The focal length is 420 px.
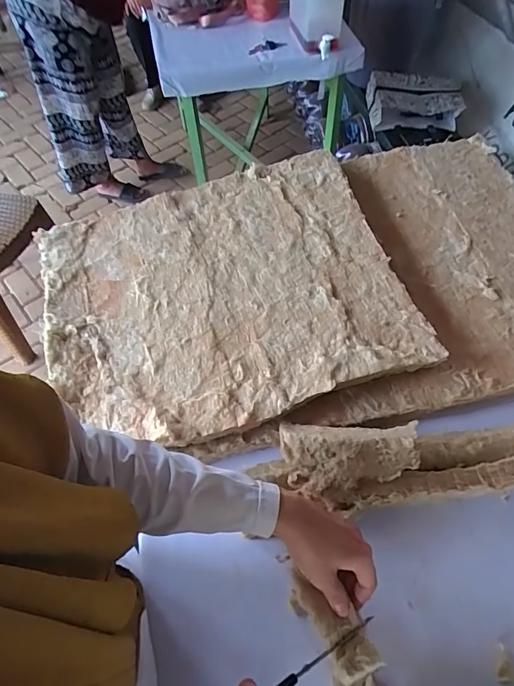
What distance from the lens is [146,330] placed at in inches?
25.00

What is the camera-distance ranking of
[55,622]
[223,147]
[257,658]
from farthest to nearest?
[223,147] > [257,658] > [55,622]

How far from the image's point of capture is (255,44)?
134.8cm

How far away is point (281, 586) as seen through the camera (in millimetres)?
486

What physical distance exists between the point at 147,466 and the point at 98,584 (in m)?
0.12

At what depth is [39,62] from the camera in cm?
144.5

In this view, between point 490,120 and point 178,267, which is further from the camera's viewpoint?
point 490,120

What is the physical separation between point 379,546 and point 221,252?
19.35 inches

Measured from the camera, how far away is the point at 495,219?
2.474 feet

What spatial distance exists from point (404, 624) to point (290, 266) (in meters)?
0.50

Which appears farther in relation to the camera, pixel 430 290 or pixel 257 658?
pixel 430 290

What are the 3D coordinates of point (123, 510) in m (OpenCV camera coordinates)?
(-0.102, 0.128, 0.322)

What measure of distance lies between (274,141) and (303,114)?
227mm

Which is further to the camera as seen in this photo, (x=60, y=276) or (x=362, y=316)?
(x=60, y=276)

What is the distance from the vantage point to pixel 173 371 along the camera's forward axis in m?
0.59

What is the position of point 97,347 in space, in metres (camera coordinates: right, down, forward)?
(-0.236, 0.006, 0.624)

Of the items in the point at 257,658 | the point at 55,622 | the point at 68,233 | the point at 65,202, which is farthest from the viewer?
the point at 65,202

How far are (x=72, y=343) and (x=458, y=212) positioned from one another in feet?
2.28

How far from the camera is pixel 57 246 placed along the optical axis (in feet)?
2.44

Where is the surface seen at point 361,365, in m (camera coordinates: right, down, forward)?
(0.139, 0.030, 0.561)

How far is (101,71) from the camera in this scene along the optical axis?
159.5 cm

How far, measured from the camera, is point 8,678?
20.9 cm

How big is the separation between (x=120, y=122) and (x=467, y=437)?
6.266ft
